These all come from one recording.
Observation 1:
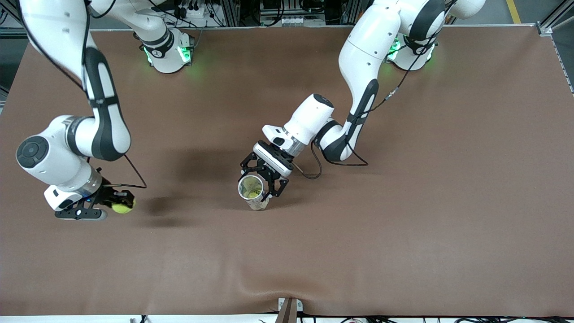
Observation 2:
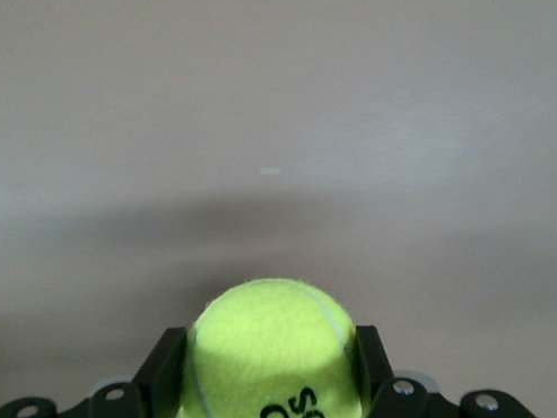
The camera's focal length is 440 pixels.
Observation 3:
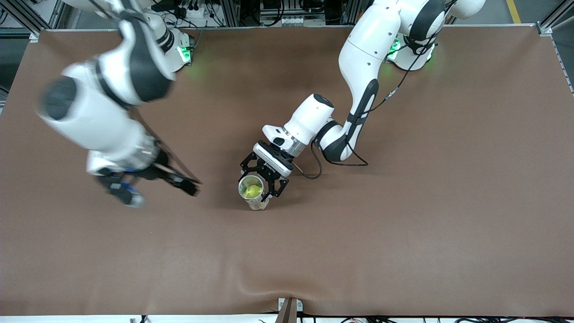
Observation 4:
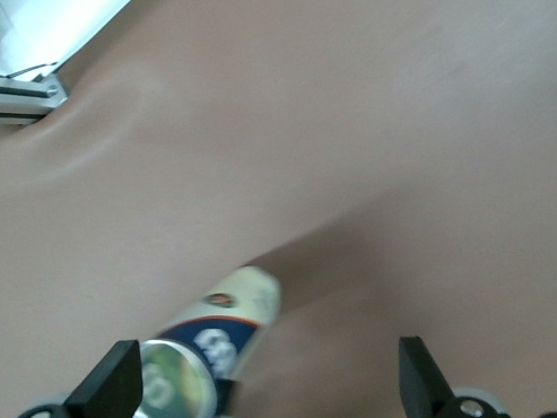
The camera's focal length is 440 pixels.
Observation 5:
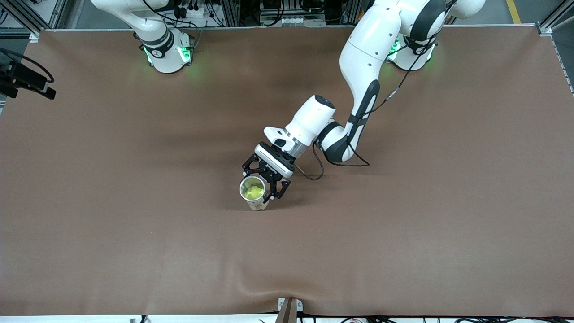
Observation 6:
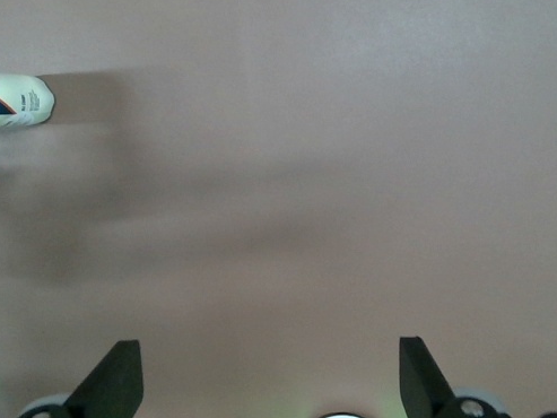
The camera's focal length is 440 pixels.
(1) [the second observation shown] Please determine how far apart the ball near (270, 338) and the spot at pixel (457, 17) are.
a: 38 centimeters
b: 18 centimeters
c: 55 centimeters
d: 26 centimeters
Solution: d: 26 centimeters
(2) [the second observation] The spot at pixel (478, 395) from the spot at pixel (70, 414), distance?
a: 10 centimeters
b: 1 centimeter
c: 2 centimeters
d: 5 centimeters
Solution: a: 10 centimeters
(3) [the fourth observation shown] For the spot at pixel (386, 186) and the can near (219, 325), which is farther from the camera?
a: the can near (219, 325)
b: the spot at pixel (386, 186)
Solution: b: the spot at pixel (386, 186)
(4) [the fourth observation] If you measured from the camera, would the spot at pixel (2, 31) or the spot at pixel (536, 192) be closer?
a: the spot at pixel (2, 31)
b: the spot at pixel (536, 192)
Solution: b: the spot at pixel (536, 192)
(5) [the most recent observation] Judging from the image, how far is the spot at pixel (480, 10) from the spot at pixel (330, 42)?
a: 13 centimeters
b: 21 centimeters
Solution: b: 21 centimeters
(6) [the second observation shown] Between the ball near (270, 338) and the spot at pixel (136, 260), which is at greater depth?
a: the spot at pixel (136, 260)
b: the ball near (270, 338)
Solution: a: the spot at pixel (136, 260)
